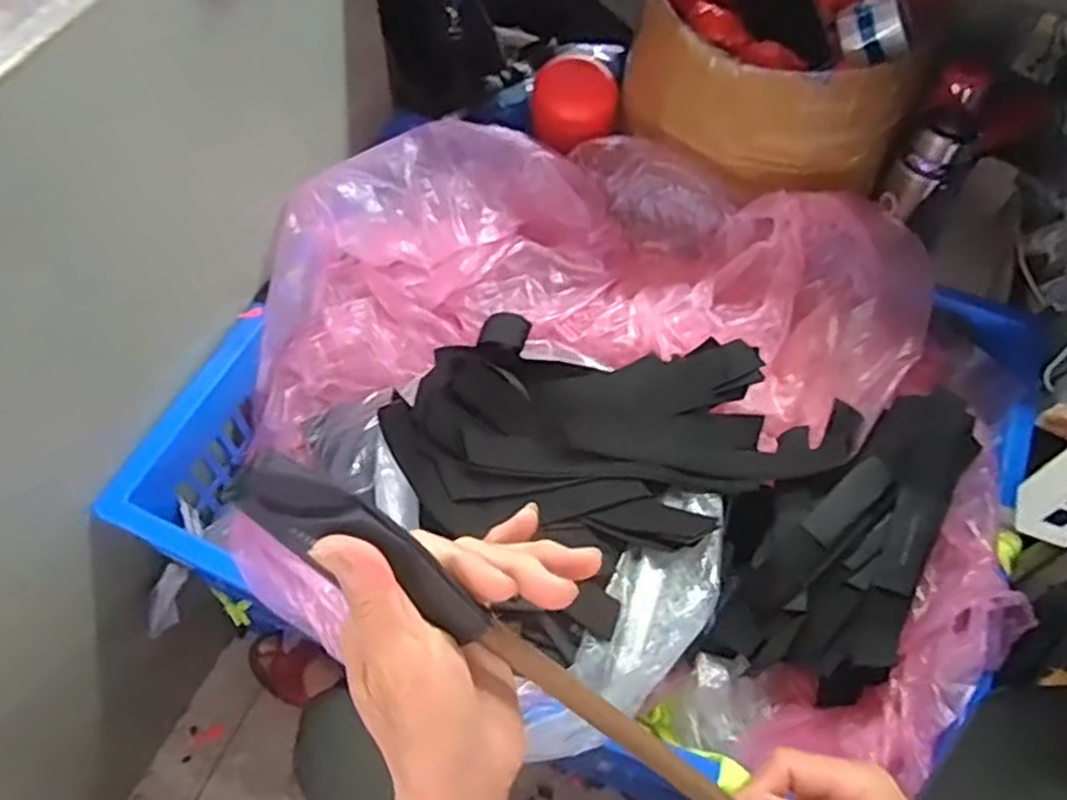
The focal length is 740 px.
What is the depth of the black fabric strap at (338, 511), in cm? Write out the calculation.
Endpoints: (234, 479), (493, 618)
Real size ≈ 10.8 cm
Size in pixels = sqrt((493 - 234)^2 + (618 - 479)^2) = 294 px
Distance = focal length * real size / size in pixels = 740 * 10.8 / 294 = 27.2 cm
